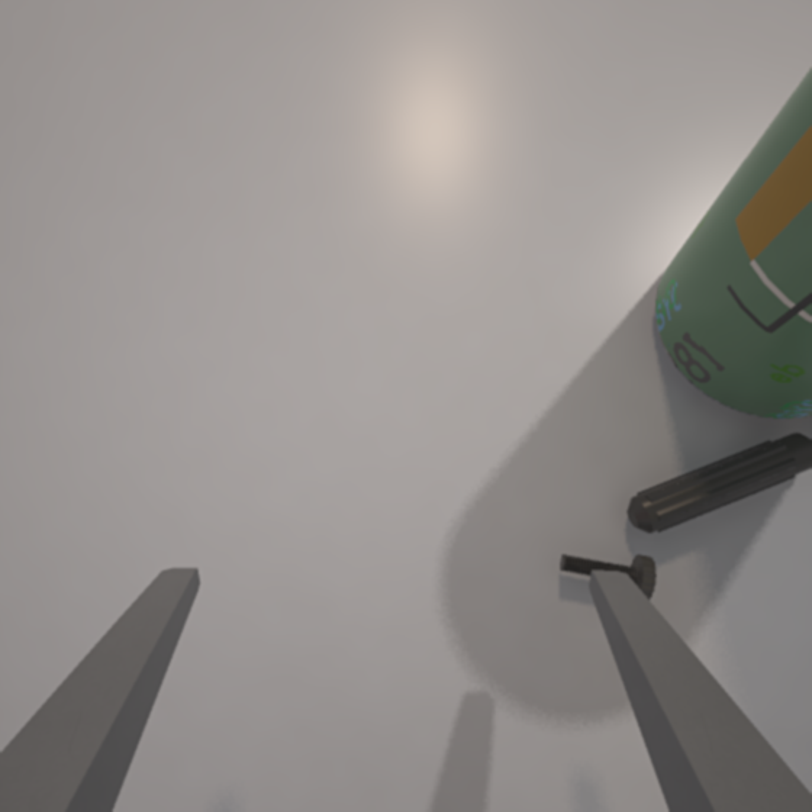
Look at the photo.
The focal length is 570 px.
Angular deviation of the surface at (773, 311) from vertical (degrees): 0
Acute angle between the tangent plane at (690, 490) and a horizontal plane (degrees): 8
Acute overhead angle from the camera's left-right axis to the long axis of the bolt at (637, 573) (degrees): 11
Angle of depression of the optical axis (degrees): 72
